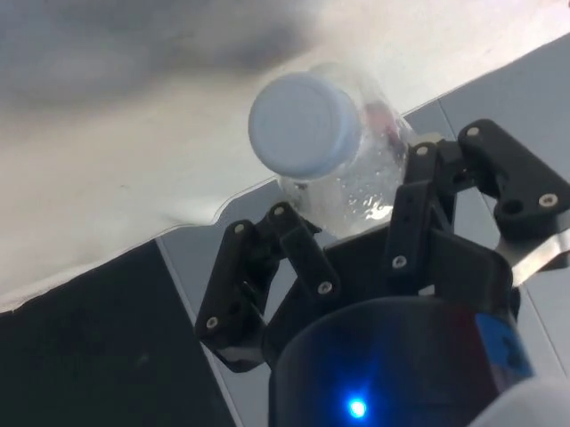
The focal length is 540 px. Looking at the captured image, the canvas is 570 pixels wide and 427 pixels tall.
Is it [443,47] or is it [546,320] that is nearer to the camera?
[443,47]

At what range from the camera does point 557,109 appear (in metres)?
1.15

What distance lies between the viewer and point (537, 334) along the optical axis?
1.19 m

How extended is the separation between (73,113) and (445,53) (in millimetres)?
303

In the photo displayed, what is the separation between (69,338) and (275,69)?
35.74 inches

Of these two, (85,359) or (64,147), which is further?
(85,359)

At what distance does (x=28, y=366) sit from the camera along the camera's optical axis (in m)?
0.94

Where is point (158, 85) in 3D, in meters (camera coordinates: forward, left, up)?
(0.230, 0.054, 0.058)

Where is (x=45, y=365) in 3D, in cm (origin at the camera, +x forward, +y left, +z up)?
(96.9, 42.7, -25.2)

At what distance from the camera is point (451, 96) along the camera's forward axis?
1.18m

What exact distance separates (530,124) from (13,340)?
3.581 feet

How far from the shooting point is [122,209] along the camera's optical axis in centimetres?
46.8

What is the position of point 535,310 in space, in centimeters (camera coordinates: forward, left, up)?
(118.6, -54.0, -19.1)

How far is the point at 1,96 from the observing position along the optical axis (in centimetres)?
18.1

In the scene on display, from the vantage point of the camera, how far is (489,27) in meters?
0.40

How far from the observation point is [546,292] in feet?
3.86

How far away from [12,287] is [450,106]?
36.59 inches

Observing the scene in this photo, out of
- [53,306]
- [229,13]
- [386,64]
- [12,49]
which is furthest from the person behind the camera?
[53,306]

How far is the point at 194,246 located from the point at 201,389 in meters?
0.36

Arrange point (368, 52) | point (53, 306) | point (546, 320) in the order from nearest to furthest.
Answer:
point (368, 52) < point (53, 306) < point (546, 320)

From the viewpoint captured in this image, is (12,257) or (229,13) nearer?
(229,13)

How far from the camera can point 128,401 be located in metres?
1.12

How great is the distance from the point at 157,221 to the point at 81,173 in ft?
1.03
